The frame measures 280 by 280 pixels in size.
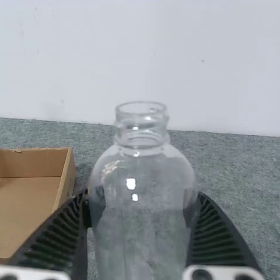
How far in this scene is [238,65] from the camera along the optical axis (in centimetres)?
42.9

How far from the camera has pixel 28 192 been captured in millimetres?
356

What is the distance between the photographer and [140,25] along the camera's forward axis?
40.8 centimetres

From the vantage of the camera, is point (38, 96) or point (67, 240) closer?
point (67, 240)

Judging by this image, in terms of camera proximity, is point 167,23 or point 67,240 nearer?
point 67,240

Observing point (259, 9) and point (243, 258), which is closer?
point (243, 258)

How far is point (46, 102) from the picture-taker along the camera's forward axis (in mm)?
493

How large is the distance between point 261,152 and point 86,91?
324 millimetres

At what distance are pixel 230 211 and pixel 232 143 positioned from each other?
0.16 meters

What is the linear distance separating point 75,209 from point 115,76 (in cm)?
37.5

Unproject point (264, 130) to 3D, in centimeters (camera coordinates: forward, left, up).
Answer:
(48.9, -23.2, 1.8)

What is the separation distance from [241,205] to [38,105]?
0.39 meters

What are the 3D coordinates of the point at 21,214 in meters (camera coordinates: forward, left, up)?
(0.326, 0.146, -0.092)

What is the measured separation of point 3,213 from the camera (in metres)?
0.33

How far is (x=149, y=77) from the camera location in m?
0.45

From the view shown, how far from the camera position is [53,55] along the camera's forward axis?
44.4 cm

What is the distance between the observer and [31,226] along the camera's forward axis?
0.31 m
